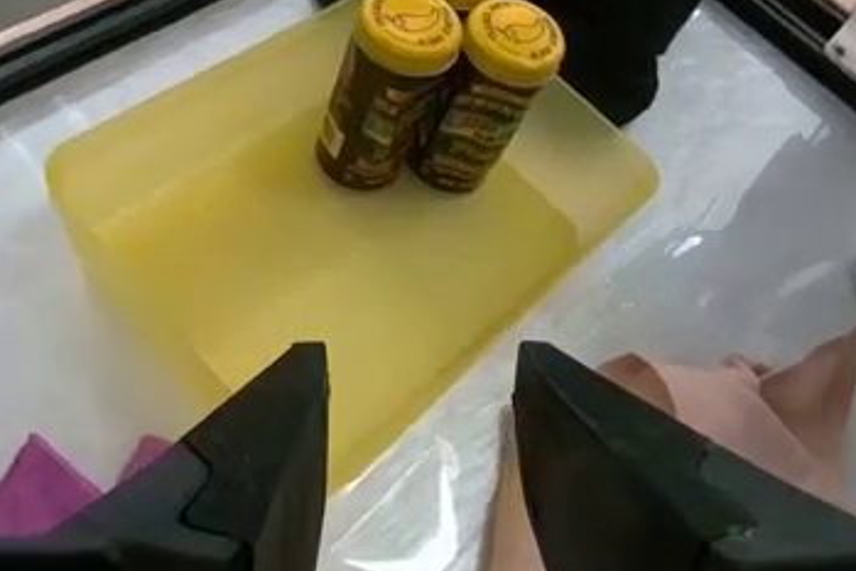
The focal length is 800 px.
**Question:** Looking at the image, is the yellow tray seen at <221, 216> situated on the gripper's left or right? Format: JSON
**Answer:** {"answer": "left"}

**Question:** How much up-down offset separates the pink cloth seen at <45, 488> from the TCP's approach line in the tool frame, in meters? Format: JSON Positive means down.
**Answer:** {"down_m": 0.126}

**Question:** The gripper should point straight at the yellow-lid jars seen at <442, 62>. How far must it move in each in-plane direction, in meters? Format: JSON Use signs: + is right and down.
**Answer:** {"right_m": 0.028, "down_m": -0.010}

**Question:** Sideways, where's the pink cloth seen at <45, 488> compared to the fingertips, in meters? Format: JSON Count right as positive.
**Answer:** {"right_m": -0.124}

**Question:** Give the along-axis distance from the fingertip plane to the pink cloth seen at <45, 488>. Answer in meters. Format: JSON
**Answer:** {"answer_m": 0.143}

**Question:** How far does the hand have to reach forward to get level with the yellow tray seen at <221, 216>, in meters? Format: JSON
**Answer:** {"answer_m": 0.300}

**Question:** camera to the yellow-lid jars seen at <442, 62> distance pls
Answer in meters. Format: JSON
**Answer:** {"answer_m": 0.361}

